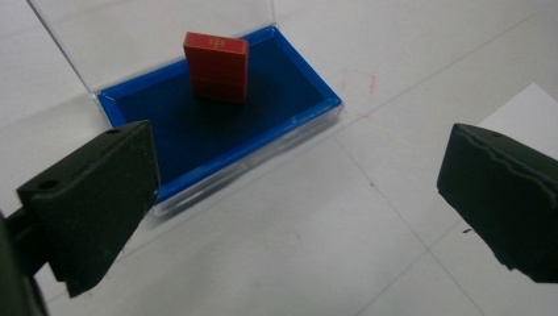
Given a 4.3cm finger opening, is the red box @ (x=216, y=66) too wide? Nope
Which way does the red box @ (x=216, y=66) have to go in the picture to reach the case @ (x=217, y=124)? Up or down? Down
